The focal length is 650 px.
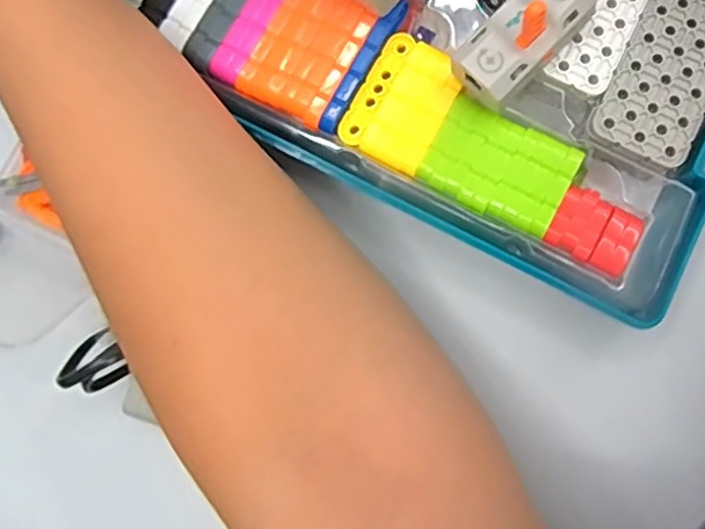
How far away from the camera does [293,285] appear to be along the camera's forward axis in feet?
0.753

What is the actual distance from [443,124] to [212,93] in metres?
0.086

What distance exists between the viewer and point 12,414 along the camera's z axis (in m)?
0.325

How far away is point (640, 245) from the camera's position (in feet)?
0.753

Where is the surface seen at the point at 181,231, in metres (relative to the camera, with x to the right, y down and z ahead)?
(-0.052, -0.012, 0.224)

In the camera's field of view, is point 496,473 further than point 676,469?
No

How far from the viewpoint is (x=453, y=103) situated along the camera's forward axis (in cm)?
24.4

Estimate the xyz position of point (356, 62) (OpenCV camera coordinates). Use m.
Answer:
(0.002, -0.079, 0.250)

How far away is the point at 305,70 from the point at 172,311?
101 mm

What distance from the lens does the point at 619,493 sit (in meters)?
0.265

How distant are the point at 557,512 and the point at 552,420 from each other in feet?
0.112

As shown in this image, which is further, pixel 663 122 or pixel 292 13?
pixel 292 13

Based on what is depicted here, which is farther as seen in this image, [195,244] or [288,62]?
[288,62]

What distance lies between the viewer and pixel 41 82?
8.67 inches

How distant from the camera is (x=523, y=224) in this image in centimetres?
23.8

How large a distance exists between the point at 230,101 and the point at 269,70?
0.019 m

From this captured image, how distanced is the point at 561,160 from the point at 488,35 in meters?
0.055

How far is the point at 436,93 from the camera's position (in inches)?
9.60

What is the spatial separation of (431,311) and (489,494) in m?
0.085

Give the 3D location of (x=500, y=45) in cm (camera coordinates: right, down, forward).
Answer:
(5.2, -7.7, 21.7)

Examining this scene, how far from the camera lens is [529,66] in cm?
21.8
